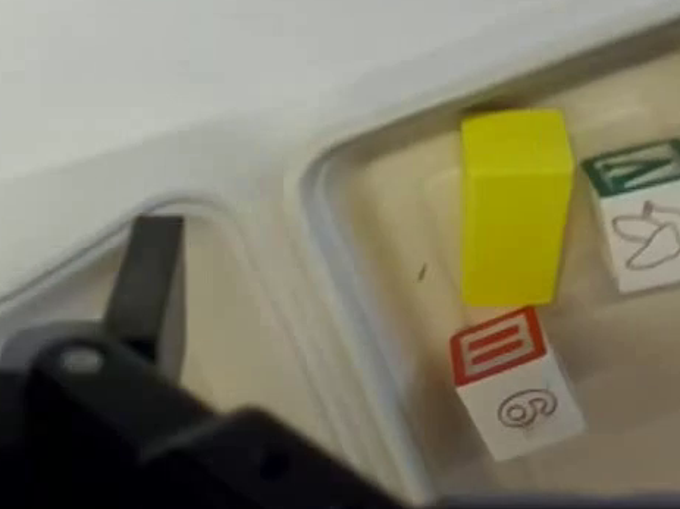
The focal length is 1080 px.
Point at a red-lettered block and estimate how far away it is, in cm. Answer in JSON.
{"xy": [519, 386], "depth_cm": 32.4}
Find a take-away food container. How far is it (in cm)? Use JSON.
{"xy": [661, 380], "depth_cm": 35.6}
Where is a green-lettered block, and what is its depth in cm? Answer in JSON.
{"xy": [657, 223], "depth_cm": 29.9}
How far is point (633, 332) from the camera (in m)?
0.35
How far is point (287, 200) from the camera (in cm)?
30.9
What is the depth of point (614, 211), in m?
0.30
